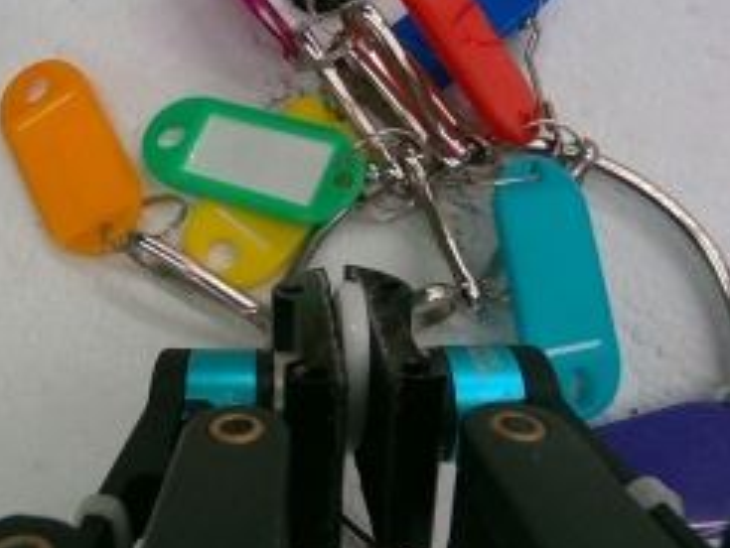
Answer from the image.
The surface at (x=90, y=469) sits 11.1 cm from the camera.
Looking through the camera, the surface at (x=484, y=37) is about 13.0 cm away.
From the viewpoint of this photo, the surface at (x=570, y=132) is 13.2 cm away.
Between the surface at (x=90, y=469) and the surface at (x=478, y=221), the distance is 8.8 cm.
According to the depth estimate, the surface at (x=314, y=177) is 12.6 cm from the camera.
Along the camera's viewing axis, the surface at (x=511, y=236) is 11.6 cm out.
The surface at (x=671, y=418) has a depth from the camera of 11.8 cm.
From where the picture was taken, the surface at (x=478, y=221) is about 13.3 cm away.
